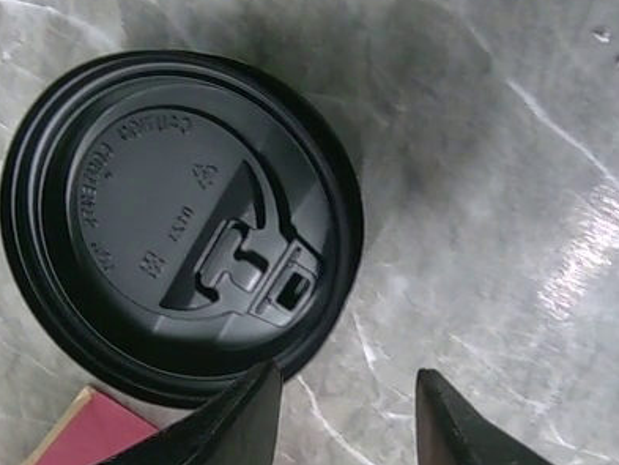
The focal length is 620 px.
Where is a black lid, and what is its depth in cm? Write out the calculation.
Pixel: (181, 213)
Edge pixels: (15, 273), (351, 167)
Size in the image = √((351 - 15)² + (273 - 167)²) = 352 px
Actual size ≈ 9.4 cm
Distance = focal length × actual size / size in the image = 620 × 9.4 / 352 = 16.6 cm
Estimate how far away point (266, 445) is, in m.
0.134
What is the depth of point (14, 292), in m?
0.235
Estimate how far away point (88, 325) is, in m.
0.175
